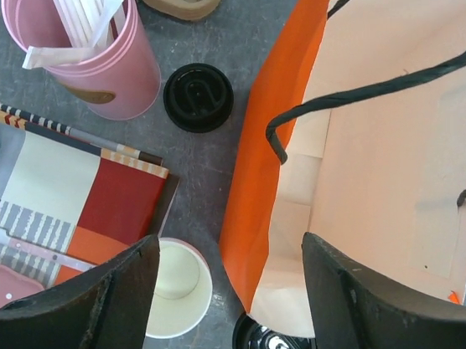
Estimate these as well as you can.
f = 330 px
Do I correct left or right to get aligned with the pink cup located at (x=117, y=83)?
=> Left.
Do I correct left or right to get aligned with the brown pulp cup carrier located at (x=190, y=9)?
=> Left.
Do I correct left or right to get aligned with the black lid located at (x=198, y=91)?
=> Left.
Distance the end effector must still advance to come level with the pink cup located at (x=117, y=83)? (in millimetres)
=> Approximately 213 mm.
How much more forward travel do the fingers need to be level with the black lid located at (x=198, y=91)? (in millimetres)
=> Approximately 283 mm.
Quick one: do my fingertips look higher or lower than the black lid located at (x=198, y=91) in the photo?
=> Lower.
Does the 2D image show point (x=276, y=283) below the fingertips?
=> Yes.
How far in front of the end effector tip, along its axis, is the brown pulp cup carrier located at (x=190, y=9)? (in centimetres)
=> Approximately 32.4 cm.
